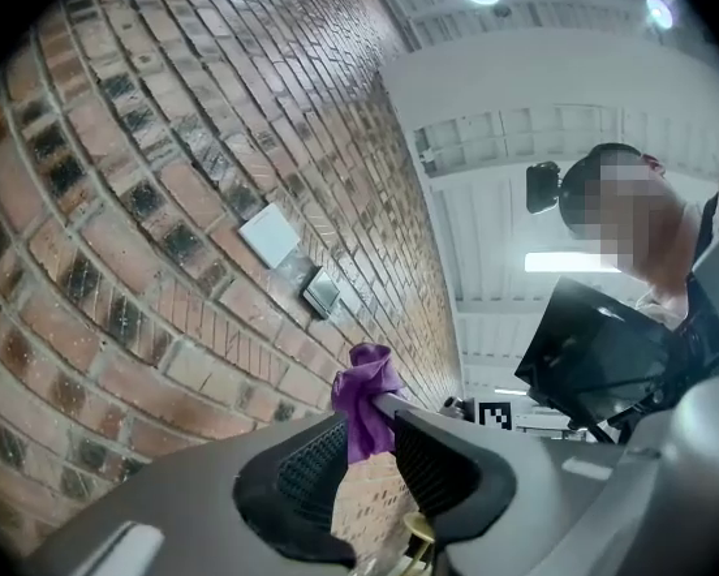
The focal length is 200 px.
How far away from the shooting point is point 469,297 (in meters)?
2.152

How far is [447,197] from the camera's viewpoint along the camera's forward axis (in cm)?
146.8

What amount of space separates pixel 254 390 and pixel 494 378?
4080mm

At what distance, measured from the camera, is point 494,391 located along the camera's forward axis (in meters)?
3.063

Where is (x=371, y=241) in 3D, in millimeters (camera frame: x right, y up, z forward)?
(39, 150, 629)

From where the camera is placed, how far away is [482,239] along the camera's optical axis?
1.584 m

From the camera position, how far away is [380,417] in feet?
0.730

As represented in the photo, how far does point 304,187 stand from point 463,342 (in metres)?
3.094

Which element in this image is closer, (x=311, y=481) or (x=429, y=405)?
(x=311, y=481)

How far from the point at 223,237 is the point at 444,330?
1.624 m

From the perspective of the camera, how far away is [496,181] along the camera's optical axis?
3.942 feet

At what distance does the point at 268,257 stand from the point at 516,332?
293.2 centimetres

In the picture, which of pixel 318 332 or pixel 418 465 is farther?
pixel 318 332

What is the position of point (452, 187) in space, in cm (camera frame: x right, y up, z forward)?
(66.0, 74.1, 127.0)

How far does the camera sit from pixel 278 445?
0.201 ft

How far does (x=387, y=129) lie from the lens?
78.4cm

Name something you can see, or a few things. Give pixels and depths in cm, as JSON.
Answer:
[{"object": "cloth", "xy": [366, 396], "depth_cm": 23.2}]

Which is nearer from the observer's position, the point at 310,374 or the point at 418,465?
the point at 418,465
